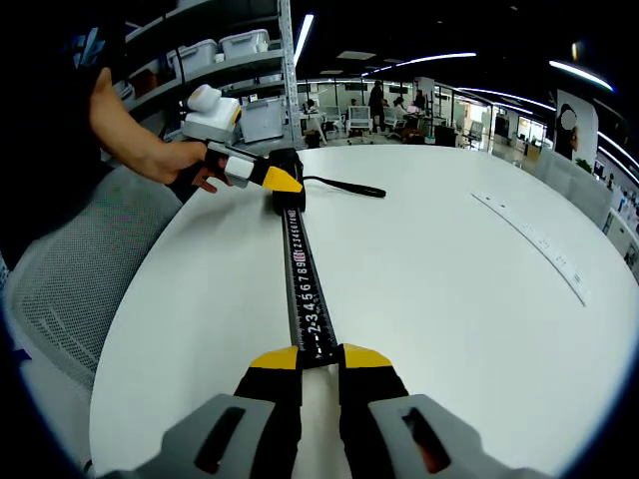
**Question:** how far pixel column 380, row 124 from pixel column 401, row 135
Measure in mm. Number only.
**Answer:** 614

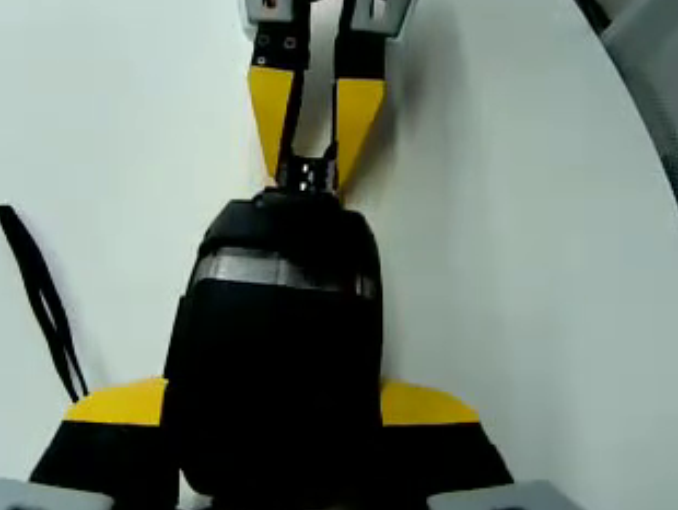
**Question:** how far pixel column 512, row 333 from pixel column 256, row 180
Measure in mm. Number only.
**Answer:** 138

